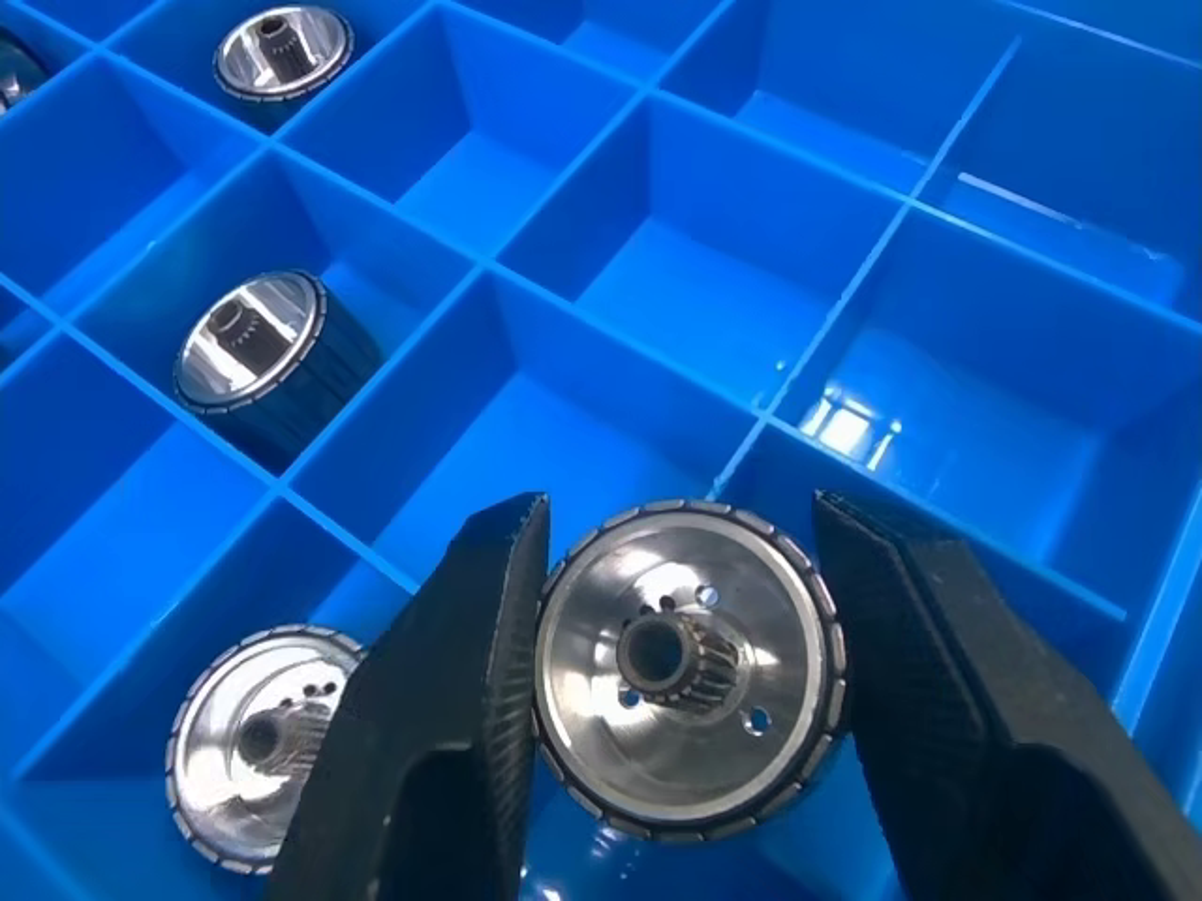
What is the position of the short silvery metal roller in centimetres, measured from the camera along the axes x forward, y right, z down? 8.2, 1.0, 2.2
